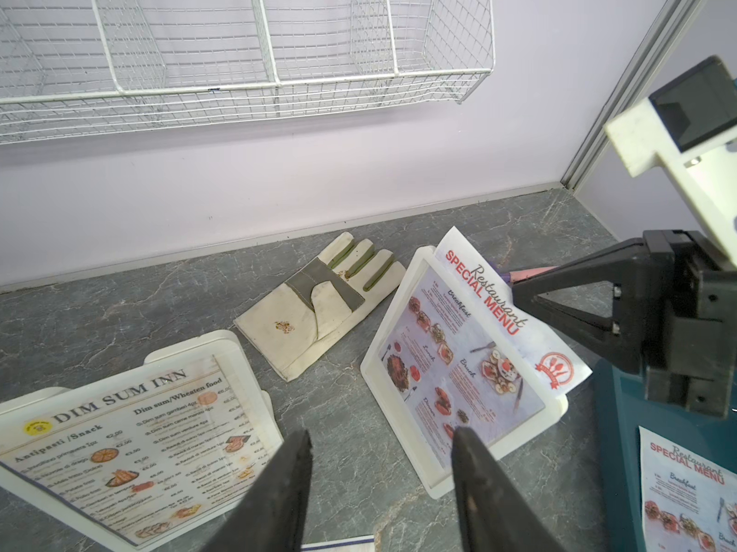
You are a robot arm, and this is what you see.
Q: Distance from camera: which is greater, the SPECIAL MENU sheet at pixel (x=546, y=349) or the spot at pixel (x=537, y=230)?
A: The spot at pixel (x=537, y=230).
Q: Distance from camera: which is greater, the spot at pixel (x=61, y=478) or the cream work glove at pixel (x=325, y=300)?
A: The cream work glove at pixel (x=325, y=300).
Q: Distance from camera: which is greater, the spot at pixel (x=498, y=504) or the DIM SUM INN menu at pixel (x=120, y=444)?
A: The DIM SUM INN menu at pixel (x=120, y=444).
